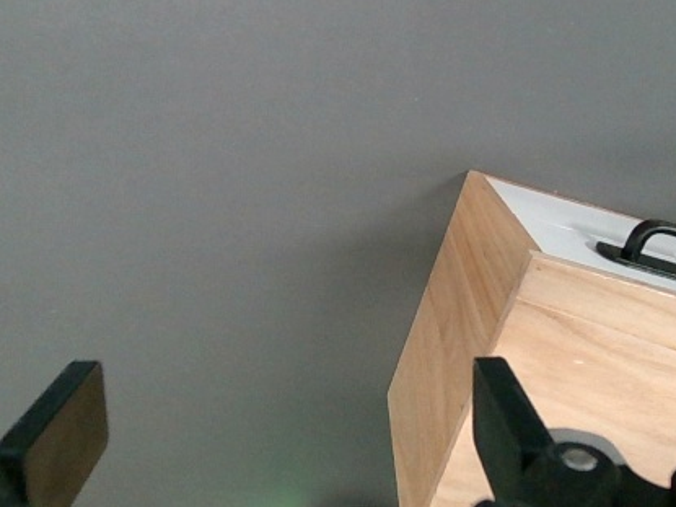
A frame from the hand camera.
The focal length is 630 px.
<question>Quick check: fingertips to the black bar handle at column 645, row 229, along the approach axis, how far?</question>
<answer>0.279 m.</answer>
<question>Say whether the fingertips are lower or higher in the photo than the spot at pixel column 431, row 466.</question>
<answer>Higher.</answer>
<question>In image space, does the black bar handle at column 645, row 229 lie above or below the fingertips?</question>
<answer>Above.</answer>
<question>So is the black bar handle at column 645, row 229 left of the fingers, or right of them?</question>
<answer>Right.</answer>
